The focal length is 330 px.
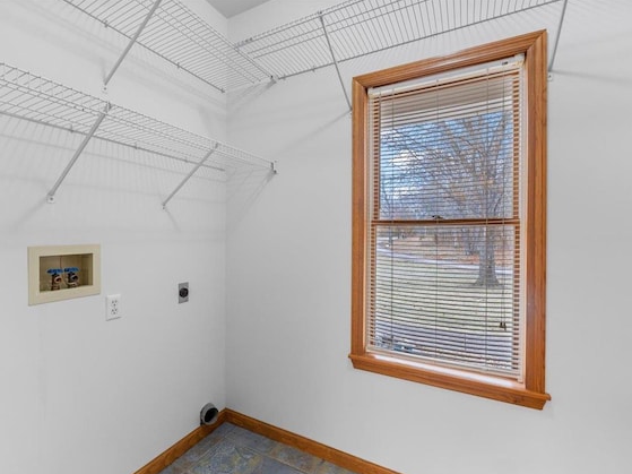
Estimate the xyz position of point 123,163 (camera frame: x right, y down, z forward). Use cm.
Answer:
(-91, -35, 149)

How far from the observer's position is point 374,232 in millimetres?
1732

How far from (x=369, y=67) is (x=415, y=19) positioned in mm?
284

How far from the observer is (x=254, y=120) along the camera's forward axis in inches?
79.9

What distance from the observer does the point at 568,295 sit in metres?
1.36

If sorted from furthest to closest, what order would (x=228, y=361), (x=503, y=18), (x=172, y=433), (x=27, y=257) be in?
(x=228, y=361), (x=172, y=433), (x=503, y=18), (x=27, y=257)

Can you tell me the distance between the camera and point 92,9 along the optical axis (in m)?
1.36

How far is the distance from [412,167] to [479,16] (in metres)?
0.70

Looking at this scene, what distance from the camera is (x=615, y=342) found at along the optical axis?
4.26 feet

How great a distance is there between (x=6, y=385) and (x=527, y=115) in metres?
2.27

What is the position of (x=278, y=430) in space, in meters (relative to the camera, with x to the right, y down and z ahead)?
(-0.23, 1.16, 1.94)

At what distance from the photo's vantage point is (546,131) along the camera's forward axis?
1371 mm

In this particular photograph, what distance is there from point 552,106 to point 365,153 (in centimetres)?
78

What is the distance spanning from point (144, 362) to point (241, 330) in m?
0.61

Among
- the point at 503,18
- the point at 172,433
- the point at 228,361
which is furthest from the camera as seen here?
the point at 228,361

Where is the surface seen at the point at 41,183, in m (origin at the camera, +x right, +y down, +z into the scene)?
(-1.05, -0.20, 1.19)

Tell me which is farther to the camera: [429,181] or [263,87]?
[263,87]

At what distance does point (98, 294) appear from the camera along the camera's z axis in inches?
54.9

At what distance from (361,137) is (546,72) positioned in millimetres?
785

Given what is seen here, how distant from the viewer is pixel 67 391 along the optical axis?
1285mm

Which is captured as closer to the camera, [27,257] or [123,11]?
[27,257]

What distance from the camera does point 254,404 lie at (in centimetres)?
203
